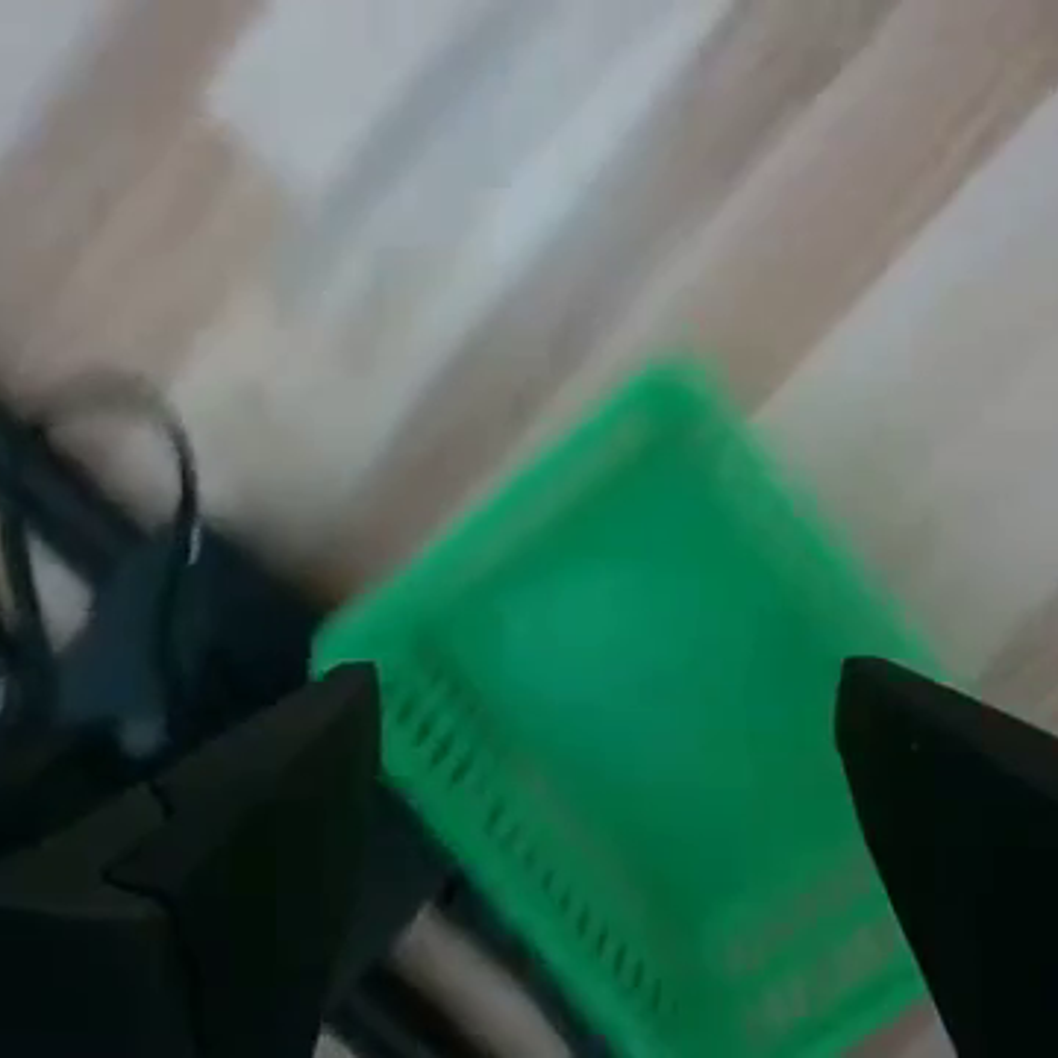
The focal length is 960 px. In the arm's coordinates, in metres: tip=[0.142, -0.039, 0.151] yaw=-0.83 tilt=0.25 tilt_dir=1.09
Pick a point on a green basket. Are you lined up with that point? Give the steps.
Green basket: at (612, 636)
Going straight down, the gripper lands at: (610, 542)
Error right in the image ≈ 0.001 m
Error up in the image ≈ -0.028 m
Image right, in the arm's axes = (cos(yaw), sin(yaw)) = (cos(-0.83), sin(-0.83)) = (0.675, -0.738)
Image up, in the arm's axes = (-sin(yaw), cos(yaw)) = (0.738, 0.675)
Move = error right * image right + error up * image up = 0.001 * (0.675, -0.738) + (-0.028) * (0.738, 0.675) = (-0.020, -0.020) m
New position = tip + move = (0.142, -0.039) + (-0.020, -0.020) = (0.122, -0.059) m
Length of the move = sqrt((-0.020)^2 + (-0.020)^2) = 0.028 m
Lined up (within 0.02 m)? 0.028 >= 0.02, so no
